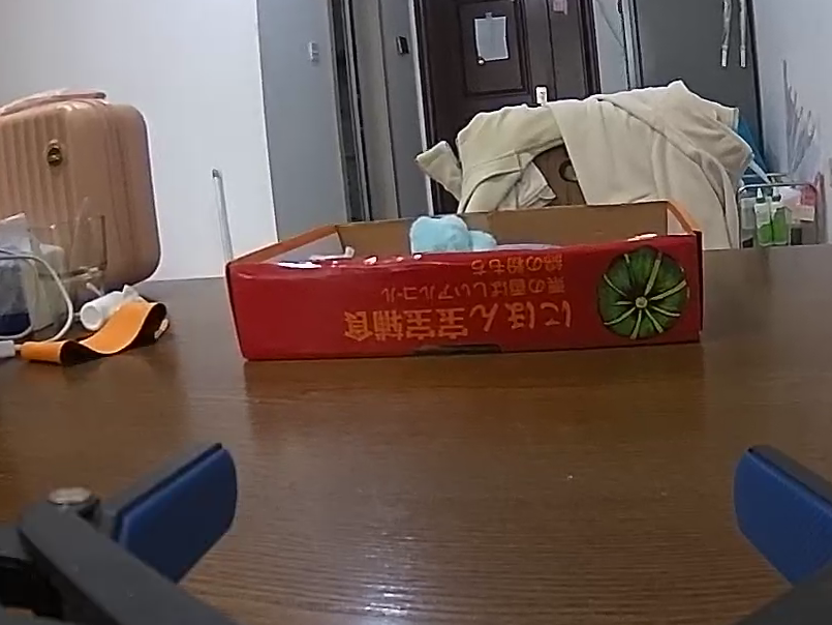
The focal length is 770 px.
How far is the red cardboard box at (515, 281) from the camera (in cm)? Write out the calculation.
Actual span ~ 32.4 cm
Opposite edges: (229, 298), (703, 270)
Span in the image = sqrt((703 - 229)**2 + (298 - 270)**2) = 475 px
Distance from the camera = focal length * actual span / span in the image = 770 * 32.4 / 475 = 52.5 cm
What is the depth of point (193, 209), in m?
3.11
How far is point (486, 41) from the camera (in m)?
4.93
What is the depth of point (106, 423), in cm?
42.0
